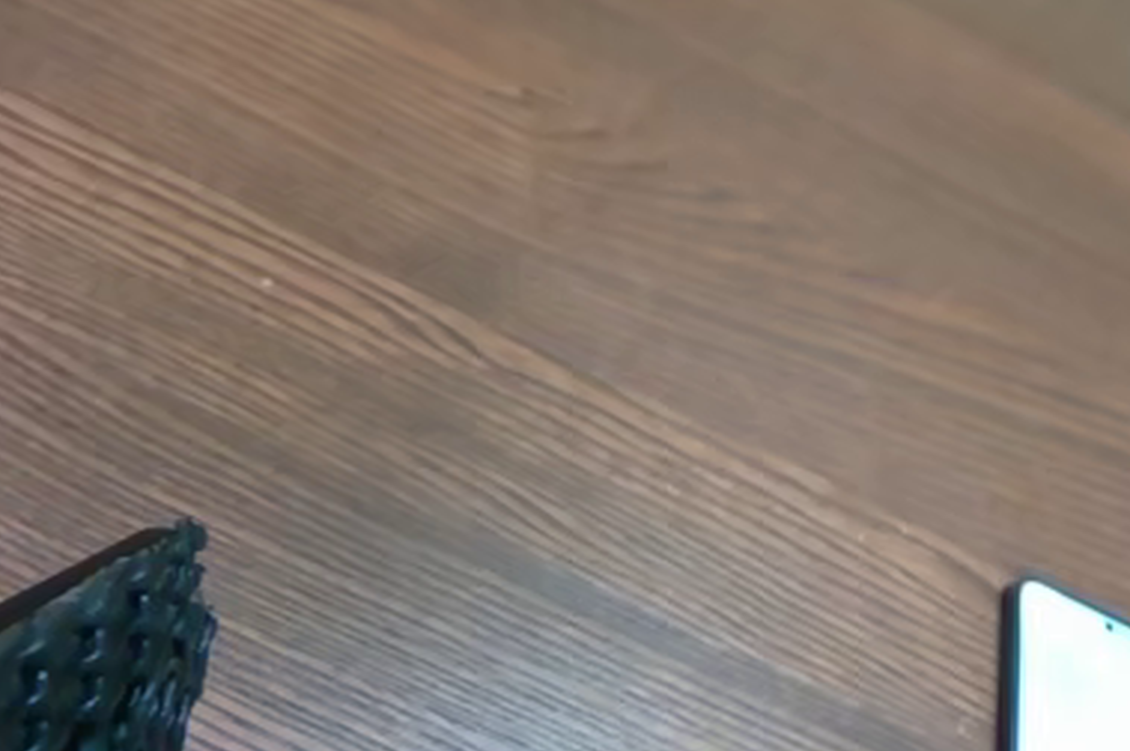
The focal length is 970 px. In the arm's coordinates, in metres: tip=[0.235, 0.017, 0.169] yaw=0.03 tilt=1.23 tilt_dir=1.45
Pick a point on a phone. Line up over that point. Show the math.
Phone: at (1101, 689)
Going straight down, the gripper lands: below the picture
Error right in the picture: about 0.232 m
Error up in the picture: about 0.070 m
Picture right, in the arm's axes = (cos(yaw), sin(yaw)) = (cos(0.03), sin(0.03)) = (1.000, 0.030)
Picture up, in the arm's axes = (-sin(yaw), cos(yaw)) = (-0.030, 1.000)
Move = error right * picture right + error up * picture up = 0.232 * (1.000, 0.030) + 0.070 * (-0.030, 1.000) = (0.230, 0.077) m
Goal = tip + move = (0.235, 0.017) + (0.230, 0.077) = (0.465, 0.094) m
Length of the move = sqrt(0.230^2 + 0.077^2) = 0.243 m
Lined up before moving (within 0.02 m)? 0.243 >= 0.02, so no
